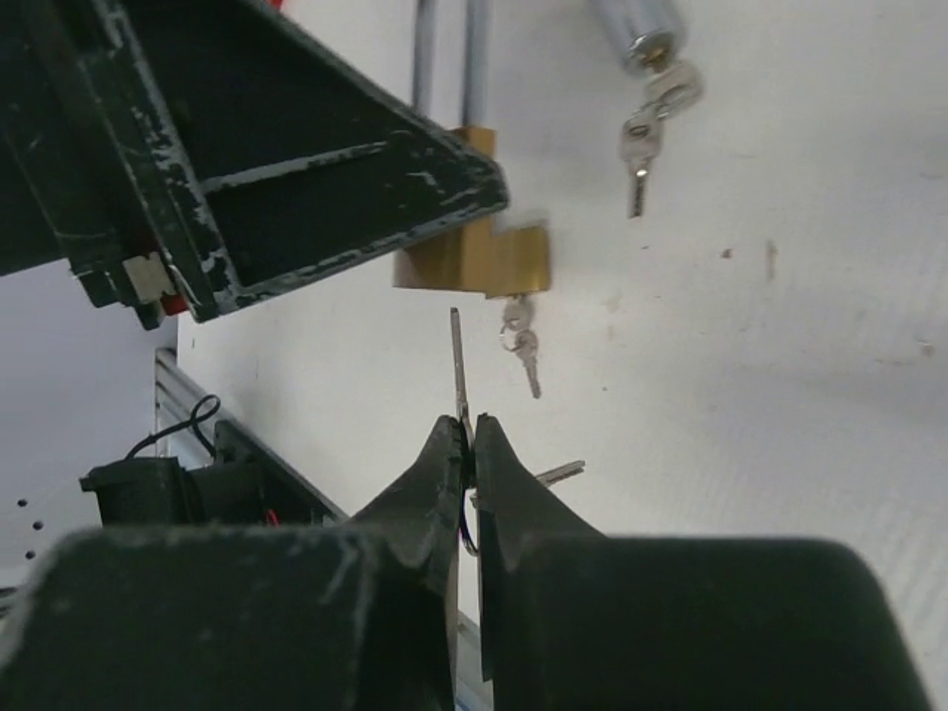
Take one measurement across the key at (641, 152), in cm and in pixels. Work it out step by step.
Real size ≈ 4.3 cm
Endpoints: (641, 110), (641, 215)
Apparent size = 215 − 110 = 105 px
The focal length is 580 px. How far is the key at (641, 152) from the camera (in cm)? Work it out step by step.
Depth = focal length × real size ÷ apparent size = 580 × 4.3 ÷ 105 = 23.8 cm
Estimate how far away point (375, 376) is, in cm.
39.1
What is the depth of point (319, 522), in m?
0.45
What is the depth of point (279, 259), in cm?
12.6
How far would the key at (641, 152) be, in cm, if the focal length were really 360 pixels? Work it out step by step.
Depth = focal length × real size ÷ apparent size = 360 × 4.3 ÷ 105 = 14.7 cm
